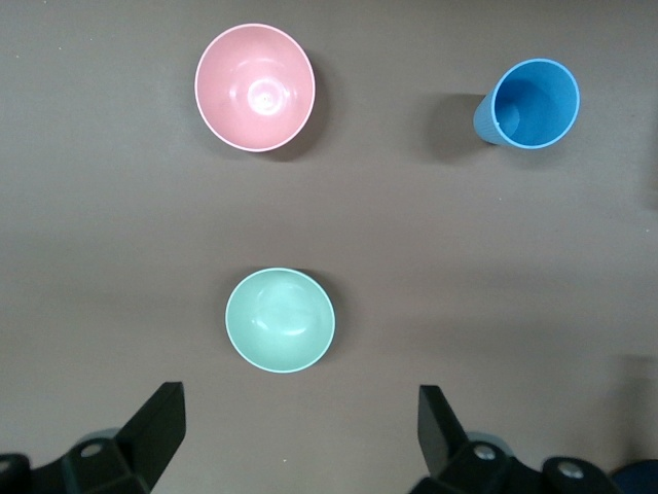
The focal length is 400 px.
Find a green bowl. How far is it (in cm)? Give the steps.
Position in the image: (280, 313)
Endpoints: (241, 281), (318, 358)
Span in pixels = sqrt((318 - 241)**2 + (358 - 281)**2) = 109 px
Actual span ~ 13.9 cm
Distance from the camera = focal length * actual span / span in pixels = 400 * 13.9 / 109 = 51.0 cm
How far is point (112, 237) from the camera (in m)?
0.53
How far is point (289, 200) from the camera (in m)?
0.51
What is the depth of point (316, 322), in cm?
52.9
